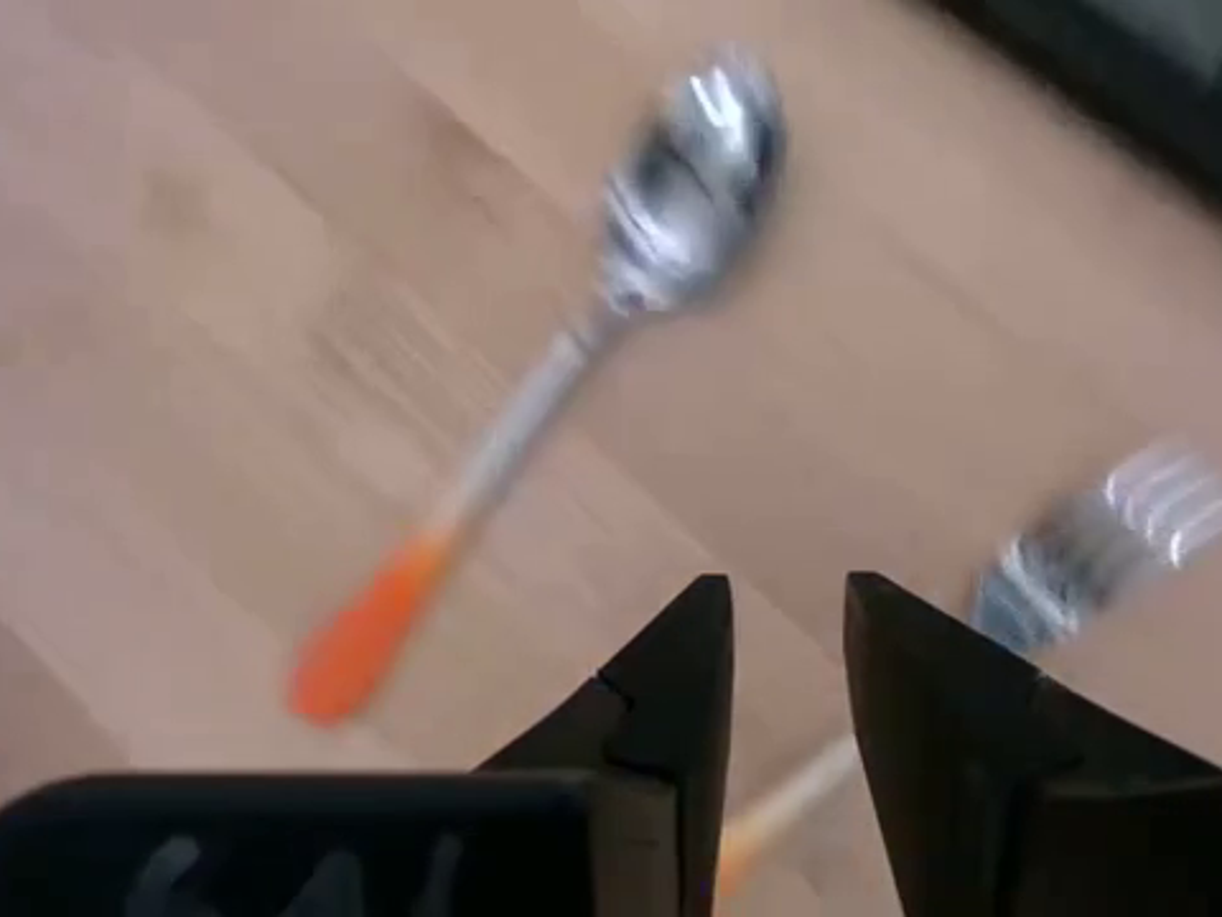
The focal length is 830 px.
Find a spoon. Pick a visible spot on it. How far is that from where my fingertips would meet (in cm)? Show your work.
Where the fingertips would meet: pixel (784, 603), depth ≈ 10.9 cm
Spoon: pixel (696, 177), depth ≈ 21.0 cm
Forward = object depth - fingertip depth = 21.0 - 10.9 = 10.1 cm
Right of the fingertips ≈ -1.3 cm
Down from the fingertips ≈ -9.1 cm
Total distance = √(forward² + right² + down²) = √(10.1² + (-1.3)² + (-9.1)²) = 13.7 cm
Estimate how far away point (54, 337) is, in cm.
23.5
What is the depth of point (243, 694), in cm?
21.6
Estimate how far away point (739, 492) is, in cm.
21.9
